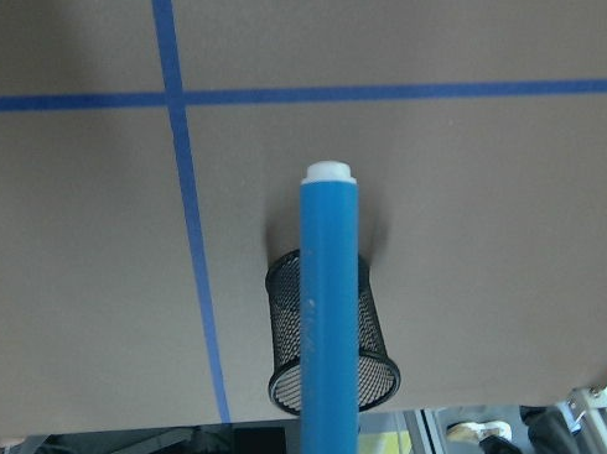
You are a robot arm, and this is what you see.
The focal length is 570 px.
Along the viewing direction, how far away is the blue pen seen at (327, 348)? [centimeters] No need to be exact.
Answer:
Looking through the camera, the blue pen seen at (327, 348) is about 14 centimeters away.
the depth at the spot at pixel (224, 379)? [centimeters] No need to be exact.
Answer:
The camera is separated from the spot at pixel (224, 379) by 55 centimeters.
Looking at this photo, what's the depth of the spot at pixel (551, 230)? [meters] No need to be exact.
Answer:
The distance between the lens and the spot at pixel (551, 230) is 0.44 meters.
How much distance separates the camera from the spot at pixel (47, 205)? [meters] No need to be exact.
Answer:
Looking through the camera, the spot at pixel (47, 205) is about 0.38 meters away.
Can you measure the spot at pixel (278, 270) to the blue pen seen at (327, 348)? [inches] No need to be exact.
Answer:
Measured point to point, the spot at pixel (278, 270) and the blue pen seen at (327, 348) are 12 inches apart.
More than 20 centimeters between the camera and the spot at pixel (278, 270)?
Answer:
Yes
